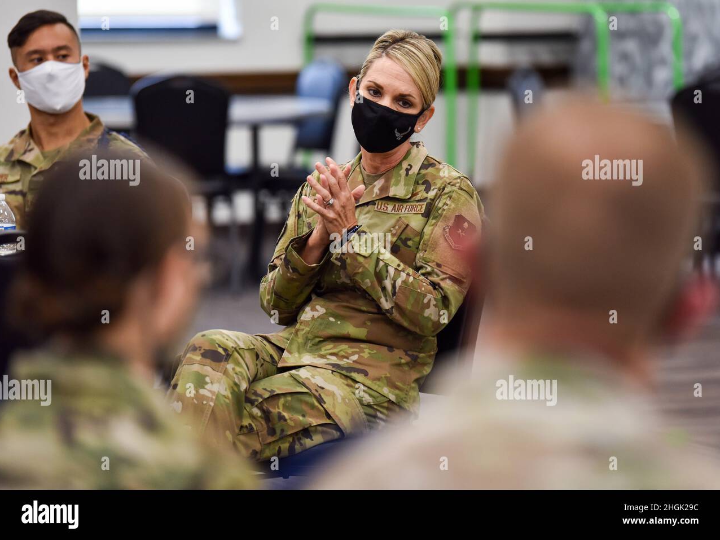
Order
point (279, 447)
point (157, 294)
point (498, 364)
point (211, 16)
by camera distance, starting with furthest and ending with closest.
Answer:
point (211, 16)
point (279, 447)
point (157, 294)
point (498, 364)

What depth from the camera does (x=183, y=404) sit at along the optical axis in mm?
3236

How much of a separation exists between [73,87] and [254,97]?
8.74 metres

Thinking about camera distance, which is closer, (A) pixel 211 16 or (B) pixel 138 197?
(B) pixel 138 197

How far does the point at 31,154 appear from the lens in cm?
449

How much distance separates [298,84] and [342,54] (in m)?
2.50

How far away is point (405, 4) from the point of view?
45.6 ft

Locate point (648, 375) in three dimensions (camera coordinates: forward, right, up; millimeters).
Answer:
(1497, 230, -84)

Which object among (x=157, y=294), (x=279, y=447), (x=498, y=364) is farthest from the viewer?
(x=279, y=447)

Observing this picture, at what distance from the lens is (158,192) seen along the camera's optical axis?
5.65ft

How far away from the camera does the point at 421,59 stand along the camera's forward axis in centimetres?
358

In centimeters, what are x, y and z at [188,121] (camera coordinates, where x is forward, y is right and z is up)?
(879, -81, 70)

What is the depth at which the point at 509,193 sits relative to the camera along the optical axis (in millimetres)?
1471

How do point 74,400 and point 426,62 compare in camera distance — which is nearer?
point 74,400

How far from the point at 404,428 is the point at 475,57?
12.4 meters

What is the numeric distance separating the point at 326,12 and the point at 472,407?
12482 mm

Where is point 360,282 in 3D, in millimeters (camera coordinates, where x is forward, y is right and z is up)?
(3429, 2, -23)

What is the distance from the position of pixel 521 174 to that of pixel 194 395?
1.86 m

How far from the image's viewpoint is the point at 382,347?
11.5 feet

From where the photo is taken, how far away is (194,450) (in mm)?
1662

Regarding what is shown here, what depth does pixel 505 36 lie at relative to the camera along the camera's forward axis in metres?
13.9

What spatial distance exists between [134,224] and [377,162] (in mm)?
2118

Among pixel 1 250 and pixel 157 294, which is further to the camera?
pixel 1 250
